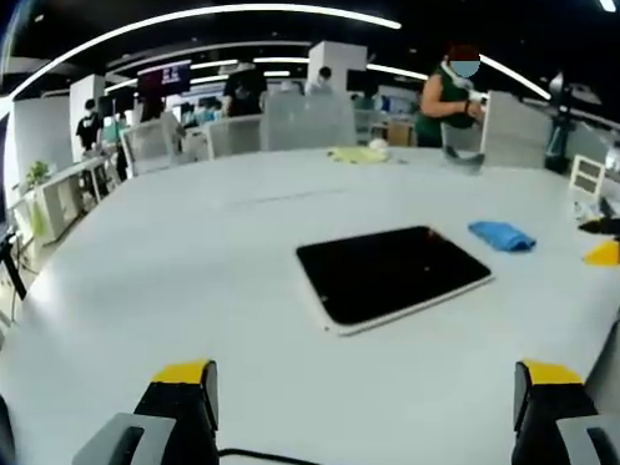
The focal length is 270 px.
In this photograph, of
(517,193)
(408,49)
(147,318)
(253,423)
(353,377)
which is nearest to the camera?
(253,423)

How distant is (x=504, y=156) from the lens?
1036 millimetres

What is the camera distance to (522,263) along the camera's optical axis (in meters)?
0.311

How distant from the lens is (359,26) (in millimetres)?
4210

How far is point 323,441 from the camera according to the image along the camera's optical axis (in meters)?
0.140

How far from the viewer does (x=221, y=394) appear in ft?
0.577

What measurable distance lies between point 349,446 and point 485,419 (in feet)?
0.352

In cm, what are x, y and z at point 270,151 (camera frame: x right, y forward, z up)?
(-18.9, 115.8, 36.5)

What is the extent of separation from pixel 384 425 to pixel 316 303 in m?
0.143

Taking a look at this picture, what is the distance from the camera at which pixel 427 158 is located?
1.043 m

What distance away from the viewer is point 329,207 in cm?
51.6

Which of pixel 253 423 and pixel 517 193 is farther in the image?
pixel 517 193

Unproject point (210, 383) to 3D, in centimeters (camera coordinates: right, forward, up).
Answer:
(-4.2, 8.8, -5.8)

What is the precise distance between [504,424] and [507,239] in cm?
32.1

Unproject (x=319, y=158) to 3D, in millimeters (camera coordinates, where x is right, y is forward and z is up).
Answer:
(31, 952, 271)

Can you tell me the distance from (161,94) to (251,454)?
324.5 cm

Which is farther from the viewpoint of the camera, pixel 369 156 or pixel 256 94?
pixel 256 94

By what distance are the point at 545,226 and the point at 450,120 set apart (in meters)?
1.234

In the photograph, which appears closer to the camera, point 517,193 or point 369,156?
point 517,193

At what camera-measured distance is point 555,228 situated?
1.397ft

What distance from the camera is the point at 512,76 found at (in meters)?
3.634

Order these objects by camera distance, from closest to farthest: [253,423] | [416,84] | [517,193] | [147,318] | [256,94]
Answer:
[253,423]
[147,318]
[517,193]
[256,94]
[416,84]

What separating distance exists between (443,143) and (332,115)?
2.595 ft
